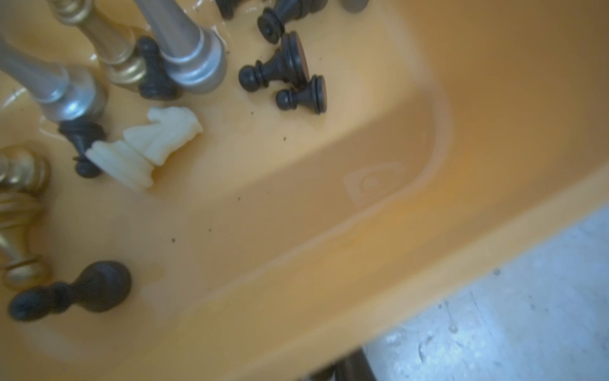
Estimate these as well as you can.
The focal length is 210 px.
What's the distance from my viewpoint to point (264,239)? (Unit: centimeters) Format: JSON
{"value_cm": 9.5}
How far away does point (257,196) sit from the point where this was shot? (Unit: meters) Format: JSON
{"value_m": 0.097}
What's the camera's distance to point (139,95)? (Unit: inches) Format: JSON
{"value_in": 4.2}
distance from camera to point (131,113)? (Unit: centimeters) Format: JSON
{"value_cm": 10.5}
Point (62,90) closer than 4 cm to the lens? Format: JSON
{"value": false}
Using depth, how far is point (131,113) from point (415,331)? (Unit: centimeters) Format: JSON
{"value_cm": 16.4}
